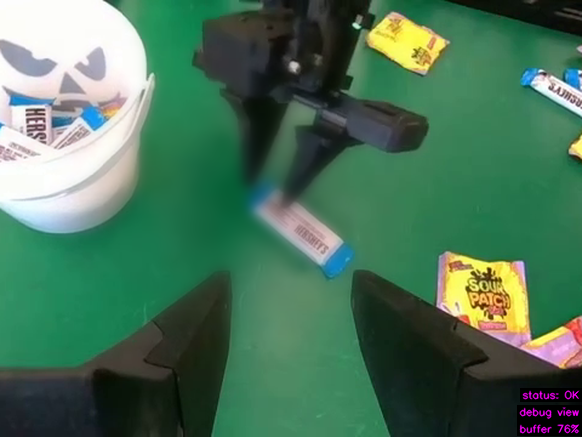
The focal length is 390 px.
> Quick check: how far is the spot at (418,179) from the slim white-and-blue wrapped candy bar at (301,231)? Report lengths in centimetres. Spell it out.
Thirteen centimetres
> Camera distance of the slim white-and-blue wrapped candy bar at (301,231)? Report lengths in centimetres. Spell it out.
Thirty-two centimetres
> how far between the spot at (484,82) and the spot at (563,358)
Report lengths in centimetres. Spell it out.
Thirty centimetres
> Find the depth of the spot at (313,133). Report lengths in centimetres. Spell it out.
Twenty-six centimetres
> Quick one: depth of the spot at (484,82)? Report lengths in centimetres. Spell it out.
Forty-six centimetres
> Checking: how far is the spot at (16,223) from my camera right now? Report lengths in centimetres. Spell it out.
Twenty-nine centimetres
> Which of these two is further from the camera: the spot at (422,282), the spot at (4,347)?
The spot at (422,282)
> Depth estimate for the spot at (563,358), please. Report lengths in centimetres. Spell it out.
Thirty-one centimetres
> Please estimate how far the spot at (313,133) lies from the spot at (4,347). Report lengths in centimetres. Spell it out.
Twenty-five centimetres
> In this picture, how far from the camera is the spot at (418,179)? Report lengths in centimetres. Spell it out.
Thirty-eight centimetres
